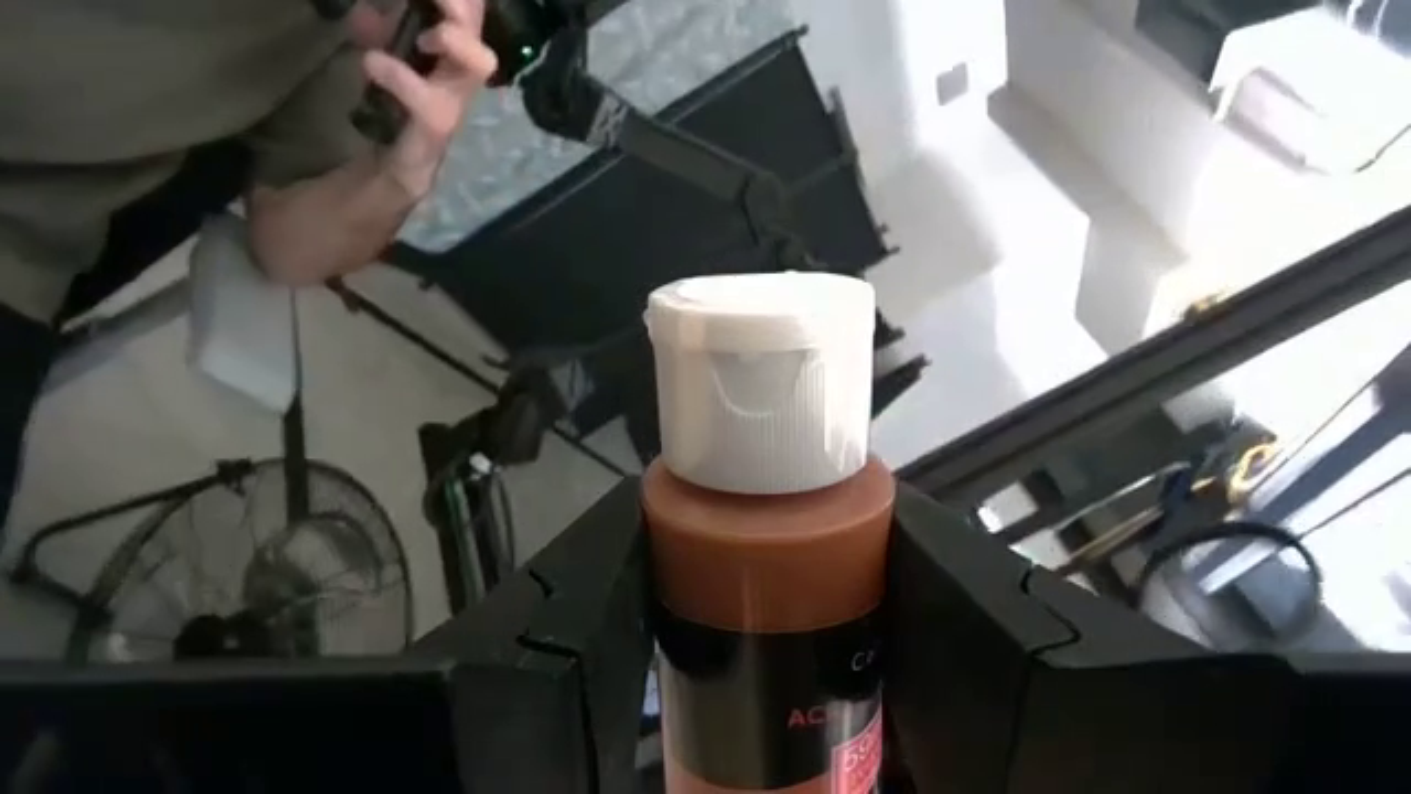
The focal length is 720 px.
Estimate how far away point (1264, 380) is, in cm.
249.1
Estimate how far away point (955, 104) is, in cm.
314.7
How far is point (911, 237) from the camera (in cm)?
336.0
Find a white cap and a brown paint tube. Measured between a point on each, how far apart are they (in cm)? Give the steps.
White cap: pixel (759, 380), depth: about 8.3 cm
Brown paint tube: pixel (768, 585), depth: about 8.4 cm
Difference across the image: about 2.4 cm
Depth difference = 8.4 - 8.3 = 0.1 cm
Distance = sqrt(difference across the image^2 + depth difference^2) = sqrt(2.4^2 + 0.1^2) = 2.4 cm
